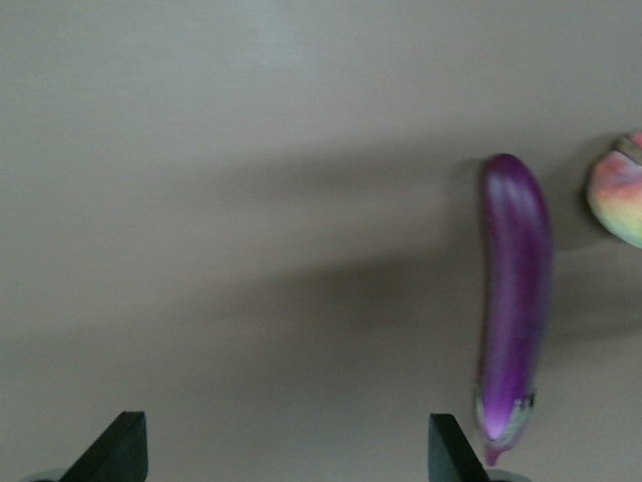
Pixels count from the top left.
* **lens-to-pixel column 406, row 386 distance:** 38.0 cm
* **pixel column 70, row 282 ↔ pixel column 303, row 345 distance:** 17.9 cm
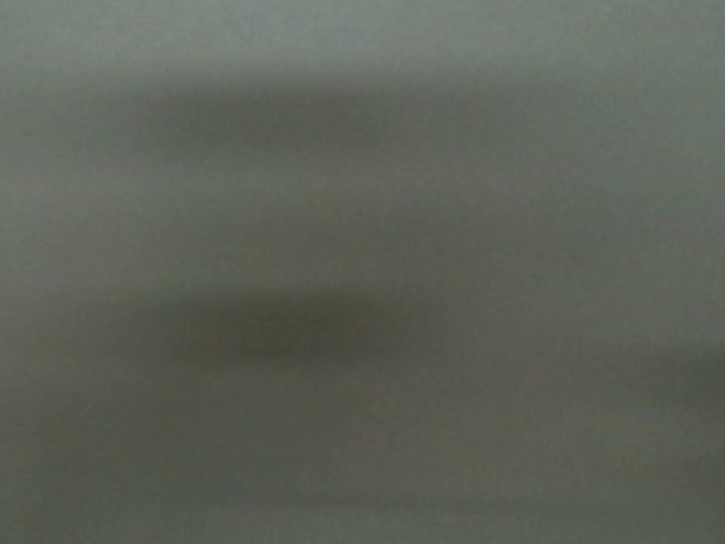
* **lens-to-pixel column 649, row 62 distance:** 37.8 cm
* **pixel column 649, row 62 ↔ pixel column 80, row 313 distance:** 26.7 cm
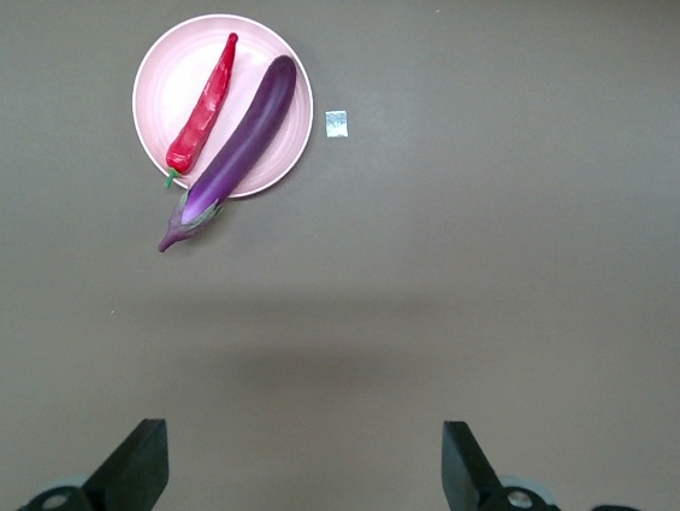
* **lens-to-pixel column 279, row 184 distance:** 55.0 cm
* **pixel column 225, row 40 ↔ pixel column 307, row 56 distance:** 9.3 cm
